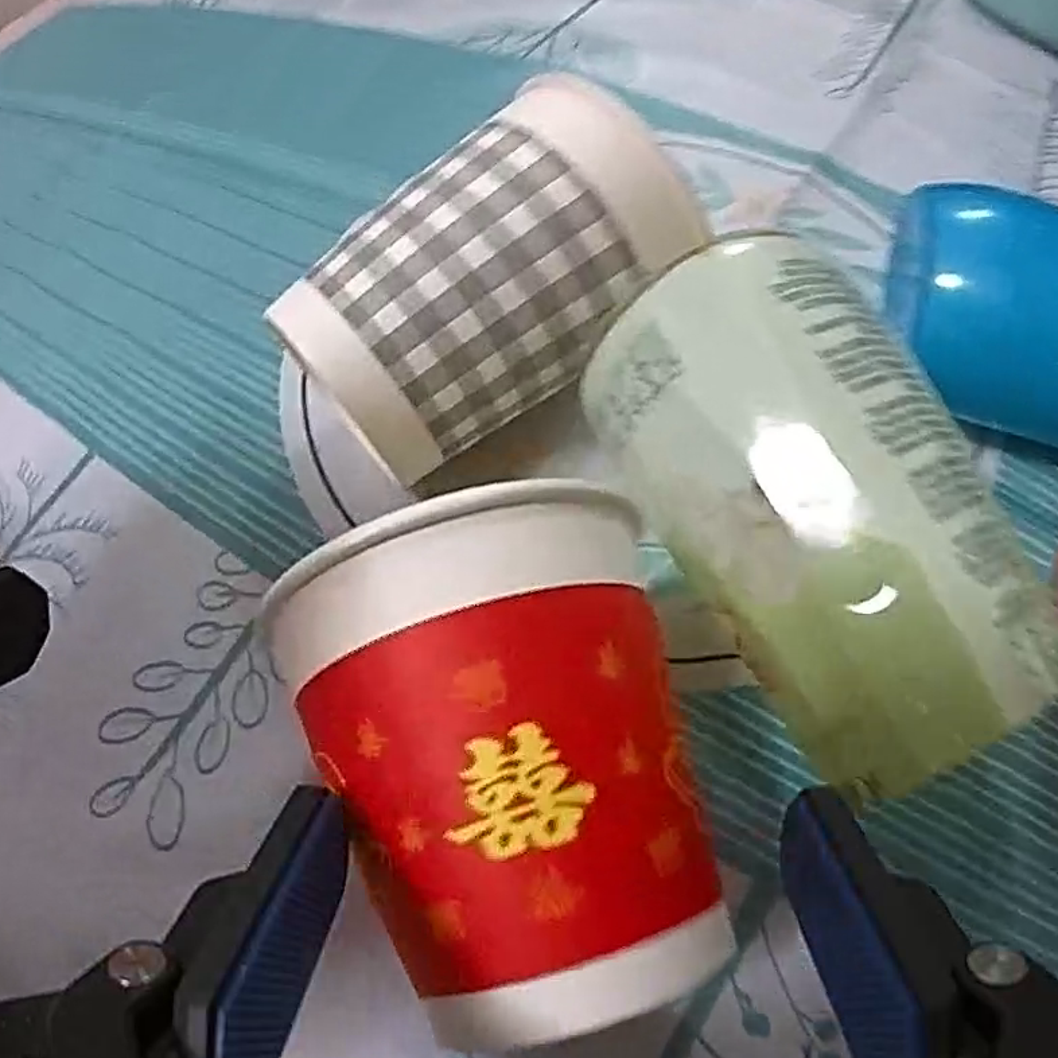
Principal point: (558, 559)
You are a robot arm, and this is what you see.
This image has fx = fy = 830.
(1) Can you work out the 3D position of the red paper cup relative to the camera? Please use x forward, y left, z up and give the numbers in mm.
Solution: 112, 13, -10
